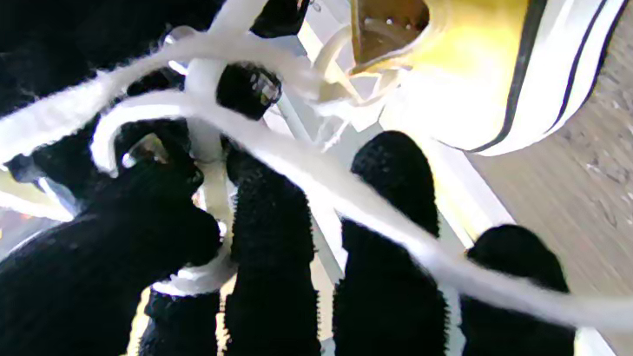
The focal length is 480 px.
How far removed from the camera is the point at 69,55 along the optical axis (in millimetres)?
126

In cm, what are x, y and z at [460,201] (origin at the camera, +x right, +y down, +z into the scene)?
(15.2, 2.5, 51.9)

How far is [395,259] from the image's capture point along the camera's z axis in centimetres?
9.0

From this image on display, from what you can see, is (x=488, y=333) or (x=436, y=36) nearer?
(x=488, y=333)

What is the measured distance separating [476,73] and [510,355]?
9.2cm

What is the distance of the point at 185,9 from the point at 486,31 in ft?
0.297

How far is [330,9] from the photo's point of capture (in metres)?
0.689

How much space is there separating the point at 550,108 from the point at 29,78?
0.569 ft

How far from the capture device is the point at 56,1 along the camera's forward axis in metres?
0.122

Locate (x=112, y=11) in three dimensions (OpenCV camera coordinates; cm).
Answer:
(-6.0, -4.9, 13.4)

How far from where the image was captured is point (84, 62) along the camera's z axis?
5.19 inches

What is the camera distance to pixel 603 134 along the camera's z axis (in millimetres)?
196

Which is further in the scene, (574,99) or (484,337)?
(574,99)

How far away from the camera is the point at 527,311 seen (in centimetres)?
8.4

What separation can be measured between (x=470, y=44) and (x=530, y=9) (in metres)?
0.022

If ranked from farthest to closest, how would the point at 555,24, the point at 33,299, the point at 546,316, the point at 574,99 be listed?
the point at 574,99
the point at 555,24
the point at 546,316
the point at 33,299

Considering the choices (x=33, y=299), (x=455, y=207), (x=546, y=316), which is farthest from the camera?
(x=455, y=207)

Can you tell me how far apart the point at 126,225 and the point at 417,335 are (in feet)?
0.176

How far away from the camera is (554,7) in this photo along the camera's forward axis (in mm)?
110

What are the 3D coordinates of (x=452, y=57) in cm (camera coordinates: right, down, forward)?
(4.0, -3.5, 14.2)

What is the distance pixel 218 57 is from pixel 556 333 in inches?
3.32

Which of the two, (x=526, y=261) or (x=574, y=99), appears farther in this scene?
(x=574, y=99)

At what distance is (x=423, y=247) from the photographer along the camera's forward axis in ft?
0.292
